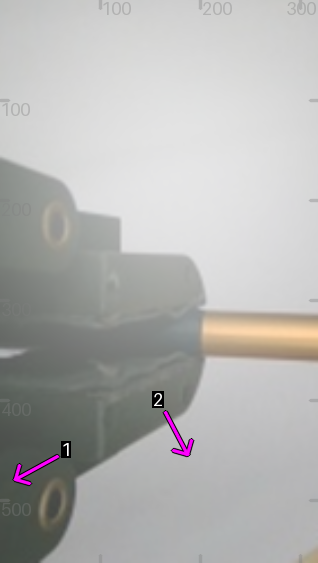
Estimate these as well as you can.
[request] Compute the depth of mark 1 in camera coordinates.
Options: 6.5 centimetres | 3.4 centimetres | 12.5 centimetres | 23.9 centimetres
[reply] 6.5 centimetres
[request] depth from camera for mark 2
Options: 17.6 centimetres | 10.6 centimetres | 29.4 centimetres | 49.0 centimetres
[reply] 29.4 centimetres
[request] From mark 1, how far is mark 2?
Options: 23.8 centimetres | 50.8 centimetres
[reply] 23.8 centimetres
